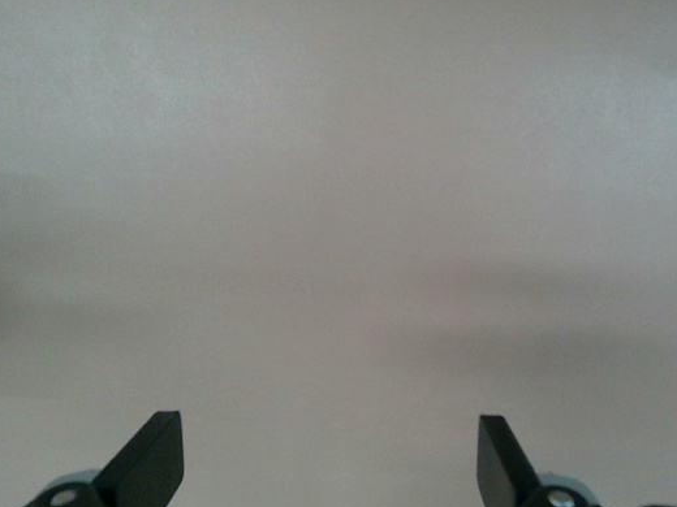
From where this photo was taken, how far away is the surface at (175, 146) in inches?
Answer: Around 21.1 inches
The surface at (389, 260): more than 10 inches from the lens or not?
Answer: Yep
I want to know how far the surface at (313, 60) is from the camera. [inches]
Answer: Around 20.3 inches
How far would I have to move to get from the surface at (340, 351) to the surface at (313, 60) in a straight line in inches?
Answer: Around 12.4 inches
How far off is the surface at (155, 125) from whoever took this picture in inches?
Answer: Around 21.0 inches
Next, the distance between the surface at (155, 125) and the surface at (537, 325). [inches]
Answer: Around 18.5 inches
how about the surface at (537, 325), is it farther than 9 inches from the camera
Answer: Yep
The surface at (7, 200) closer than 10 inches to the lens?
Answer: Nope
